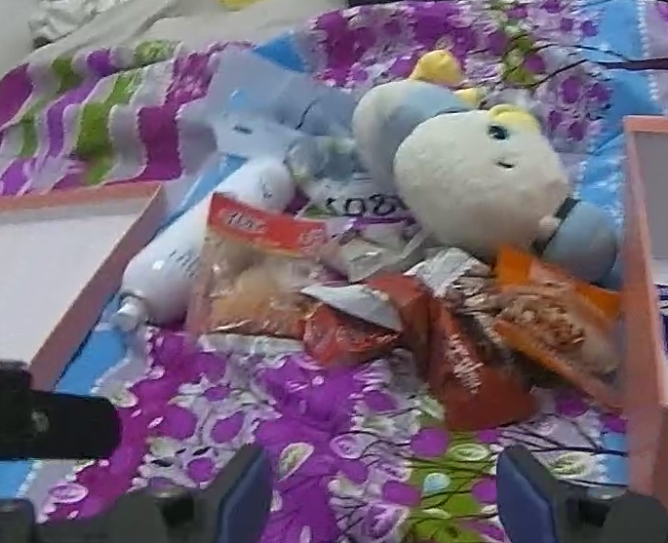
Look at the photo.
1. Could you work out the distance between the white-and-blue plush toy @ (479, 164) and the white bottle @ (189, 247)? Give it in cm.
Roughly 22.8 cm.
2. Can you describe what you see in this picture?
A plush toy, a white bottle and several colorful packets lie on a patterned cloth between two pink-edged, box-like objects, with dark gripper parts at the bottom of the view.
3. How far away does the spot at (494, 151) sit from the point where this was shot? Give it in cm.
Roughly 49.7 cm.
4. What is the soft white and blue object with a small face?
A plush toy
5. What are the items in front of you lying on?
A colorful floral-patterned cloth
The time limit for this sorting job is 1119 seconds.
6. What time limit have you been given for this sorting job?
1119 seconds
